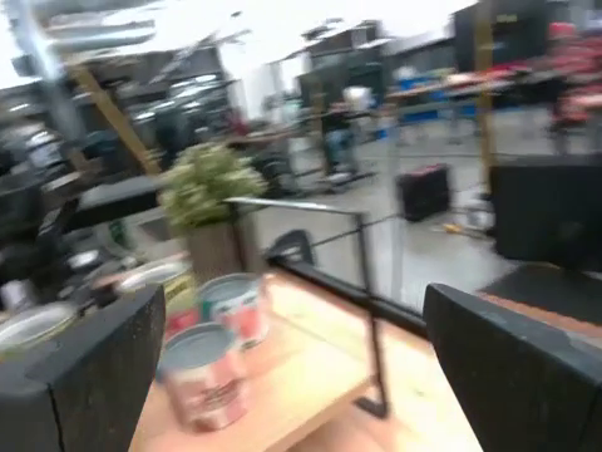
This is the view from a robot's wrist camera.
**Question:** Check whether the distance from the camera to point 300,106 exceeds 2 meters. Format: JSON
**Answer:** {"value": true}

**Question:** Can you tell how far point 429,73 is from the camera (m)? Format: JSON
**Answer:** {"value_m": 5.14}

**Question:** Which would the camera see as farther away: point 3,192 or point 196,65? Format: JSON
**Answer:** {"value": "point 196,65"}

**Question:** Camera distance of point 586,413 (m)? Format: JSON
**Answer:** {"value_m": 0.07}

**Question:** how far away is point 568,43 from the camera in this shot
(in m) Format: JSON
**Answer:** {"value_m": 2.35}

